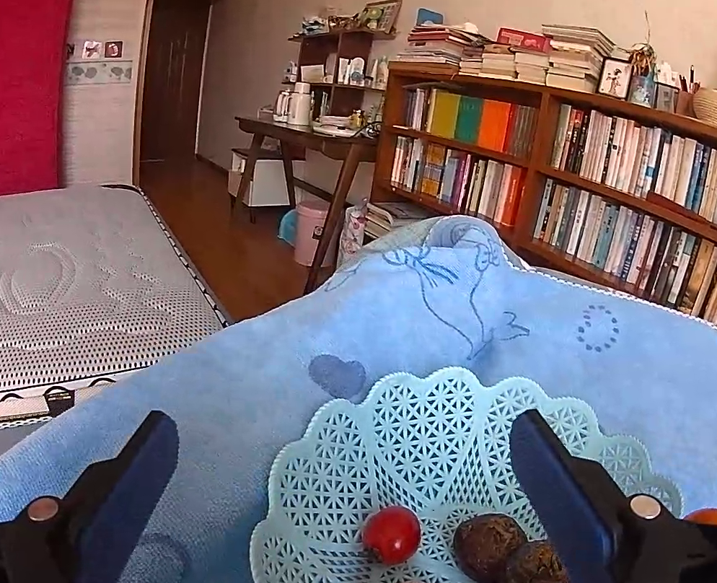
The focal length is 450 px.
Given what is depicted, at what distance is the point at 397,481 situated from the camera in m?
0.225

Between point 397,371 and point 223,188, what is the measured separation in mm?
3718

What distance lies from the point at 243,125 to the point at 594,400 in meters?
2.761

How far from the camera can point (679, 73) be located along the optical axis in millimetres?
995

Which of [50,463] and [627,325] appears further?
[627,325]

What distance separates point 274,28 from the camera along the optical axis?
3.206 meters

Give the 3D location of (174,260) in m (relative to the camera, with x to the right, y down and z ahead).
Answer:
(-0.599, -0.103, 1.359)

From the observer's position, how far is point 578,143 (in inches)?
49.18

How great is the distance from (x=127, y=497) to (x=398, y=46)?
8.017 feet

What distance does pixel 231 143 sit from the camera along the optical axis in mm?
4136

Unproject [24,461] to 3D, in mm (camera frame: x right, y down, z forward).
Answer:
(-138, 71, 136)

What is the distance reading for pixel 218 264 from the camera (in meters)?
2.253

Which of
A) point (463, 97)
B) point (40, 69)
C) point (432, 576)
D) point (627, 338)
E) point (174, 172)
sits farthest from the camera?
point (174, 172)

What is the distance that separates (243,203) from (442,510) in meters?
3.008

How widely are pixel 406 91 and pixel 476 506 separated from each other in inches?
75.71

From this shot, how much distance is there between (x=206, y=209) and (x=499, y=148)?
2259 millimetres

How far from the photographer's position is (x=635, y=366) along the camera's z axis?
375 millimetres

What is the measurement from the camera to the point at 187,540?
0.451ft

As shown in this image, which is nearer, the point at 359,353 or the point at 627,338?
the point at 359,353

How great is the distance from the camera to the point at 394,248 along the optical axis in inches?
14.47

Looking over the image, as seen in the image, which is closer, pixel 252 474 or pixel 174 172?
pixel 252 474

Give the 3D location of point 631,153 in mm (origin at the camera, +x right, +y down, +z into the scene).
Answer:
(823, -413, 1106)

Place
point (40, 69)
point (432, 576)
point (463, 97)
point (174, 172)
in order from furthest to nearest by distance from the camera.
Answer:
point (174, 172), point (40, 69), point (463, 97), point (432, 576)
